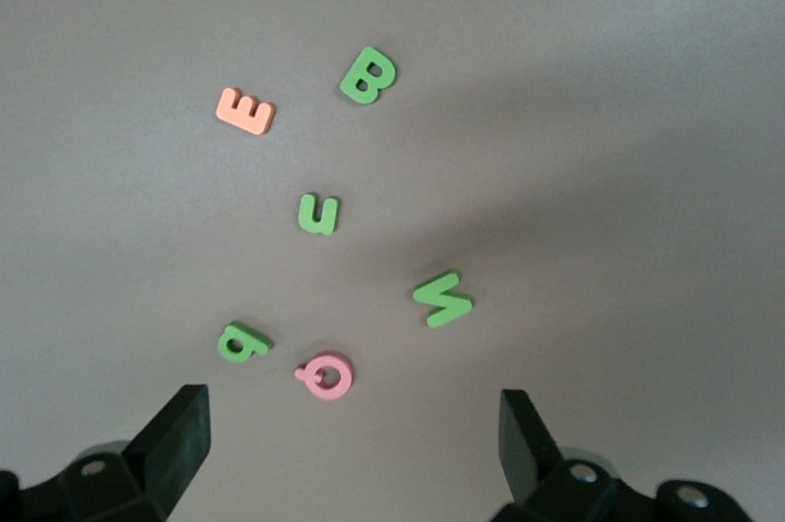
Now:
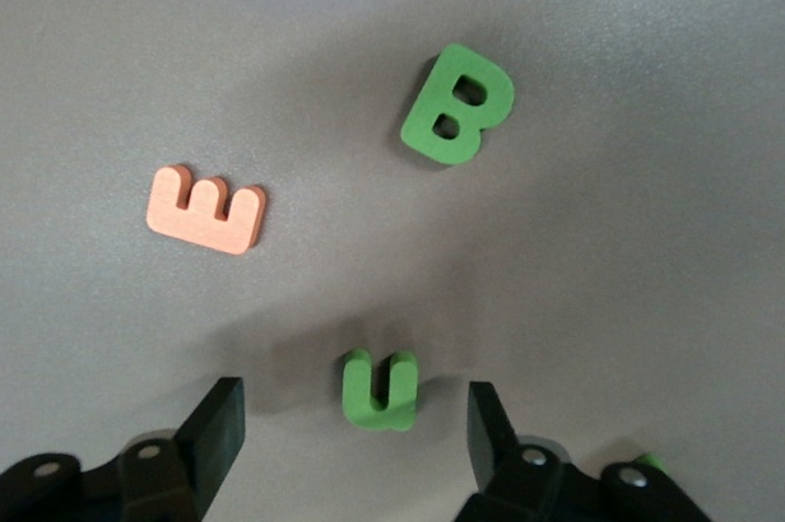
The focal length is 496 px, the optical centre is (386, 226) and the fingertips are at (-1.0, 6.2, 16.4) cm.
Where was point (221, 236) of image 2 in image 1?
[250, 124]
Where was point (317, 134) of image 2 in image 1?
[303, 82]
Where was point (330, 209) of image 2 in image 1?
[304, 119]
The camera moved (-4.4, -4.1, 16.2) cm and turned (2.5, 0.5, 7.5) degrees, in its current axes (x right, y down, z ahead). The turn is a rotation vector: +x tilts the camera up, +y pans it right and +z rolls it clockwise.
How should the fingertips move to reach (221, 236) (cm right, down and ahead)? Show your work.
In image 1: (250, 124)
Lens distortion: small
With the camera's turn undone = (250, 124) rotated by (-2.5, -0.5, -7.5) degrees = (236, 165)
Shift in y = 165 - 236 = -71 px
Pixels from centre = 165 - 226 = -61 px
Depth = (focal length * move down - pixels from centre * move ahead) / shift = (496 * (-4.1) - (-61) * 16.2) / (-71) = (-2033.6 - (-988.2)) / (-71) = -1045.4 / (-71) = 14.7 cm
Right of the camera = (x - centre x) * depth / focal length = (221 - 386) * 14.7 / 496 = -4.9 cm
Down from the camera = (y - centre y) * depth / focal length = (236 - 226) * 14.7 / 496 = 0.3 cm
Offset = (right, down, depth) - fingertips = (-4.9, 0.3, 14.7) - (-1.0, 6.2, 16.4) = (-3.9, -5.9, -1.7) cm
Between the fingers? no
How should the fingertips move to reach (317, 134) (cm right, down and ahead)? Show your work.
In image 1: (303, 82)
Lens distortion: small
With the camera's turn undone = (303, 82) rotated by (-2.5, -0.5, -7.5) degrees = (283, 117)
Shift in x = 283 - 317 = -34 px
Pixels from centre = 283 - 386 = -103 px
Depth = (focal length * move right - pixels from centre * move ahead) / shift = (496 * (-4.4) - (-103) * 16.2) / (-34) = (-2182.4 - (-1668.6)) / (-34) = -513.8 / (-34) = 15.1 cm
Right of the camera = (x - centre x) * depth / focal length = (317 - 386) * 15.1 / 496 = -2.1 cm
Down from the camera = (y - centre y) * depth / focal length = (134 - 226) * 15.1 / 496 = -2.8 cm
Offset = (right, down, depth) - fingertips = (-2.1, -2.8, 15.1) - (-1.0, 6.2, 16.4) = (-1.1, -9.0, -1.3) cm
Between the fingers? no
